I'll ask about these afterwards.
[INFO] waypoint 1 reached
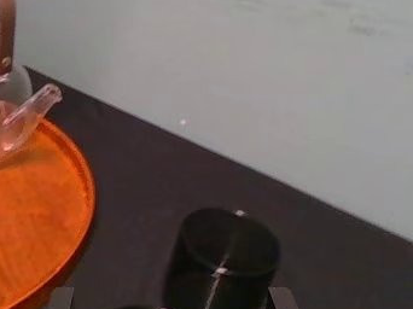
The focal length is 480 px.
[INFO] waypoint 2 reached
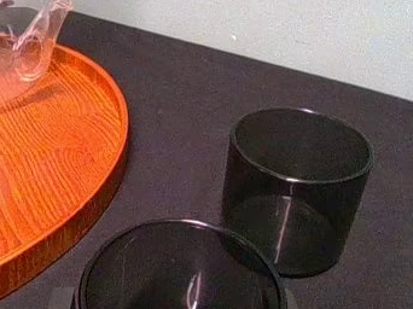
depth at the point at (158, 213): 26.9 cm
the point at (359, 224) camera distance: 27.5 cm
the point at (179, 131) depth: 34.5 cm
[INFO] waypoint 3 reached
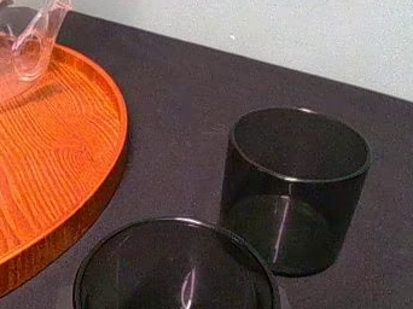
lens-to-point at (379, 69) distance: 42.2 cm
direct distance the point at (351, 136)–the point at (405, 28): 19.4 cm
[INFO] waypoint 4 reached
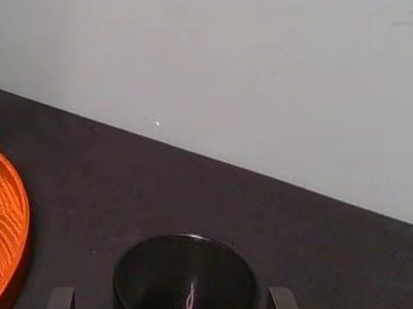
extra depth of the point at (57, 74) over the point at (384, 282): 17.0 cm
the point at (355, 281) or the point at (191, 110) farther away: the point at (191, 110)
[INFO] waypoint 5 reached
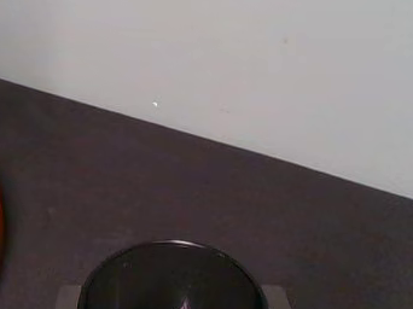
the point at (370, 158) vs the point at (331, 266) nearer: the point at (331, 266)
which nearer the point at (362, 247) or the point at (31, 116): the point at (362, 247)
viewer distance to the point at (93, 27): 40.1 cm
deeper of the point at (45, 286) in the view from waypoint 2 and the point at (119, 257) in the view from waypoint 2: the point at (45, 286) in the view from waypoint 2
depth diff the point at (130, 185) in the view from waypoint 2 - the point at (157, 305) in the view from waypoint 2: 9.6 cm
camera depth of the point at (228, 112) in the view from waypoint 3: 37.3 cm
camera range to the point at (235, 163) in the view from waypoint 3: 22.7 cm
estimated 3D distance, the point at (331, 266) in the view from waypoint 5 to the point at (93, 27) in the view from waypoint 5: 27.0 cm
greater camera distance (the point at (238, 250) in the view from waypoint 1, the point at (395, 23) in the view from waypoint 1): the point at (395, 23) in the view from waypoint 1
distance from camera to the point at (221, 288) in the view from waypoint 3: 18.7 cm
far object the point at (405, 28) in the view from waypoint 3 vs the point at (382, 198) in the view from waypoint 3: the point at (405, 28) in the view from waypoint 3
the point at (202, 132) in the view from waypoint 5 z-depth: 40.0 cm
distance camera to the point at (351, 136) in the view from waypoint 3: 24.7 cm
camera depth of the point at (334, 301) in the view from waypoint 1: 36.6 cm
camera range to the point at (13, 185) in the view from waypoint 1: 38.0 cm
